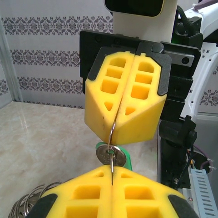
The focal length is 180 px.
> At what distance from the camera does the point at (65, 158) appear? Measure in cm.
53.3 centimetres from the camera.
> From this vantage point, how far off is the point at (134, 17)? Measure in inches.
Roughly 5.5 inches.
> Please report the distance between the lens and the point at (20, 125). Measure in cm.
Estimated at 69.8 centimetres.
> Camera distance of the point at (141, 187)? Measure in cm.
Roughly 7.1 centimetres.
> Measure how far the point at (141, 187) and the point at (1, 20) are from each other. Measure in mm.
Somewhere around 959 millimetres.
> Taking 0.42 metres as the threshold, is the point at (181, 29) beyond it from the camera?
No.
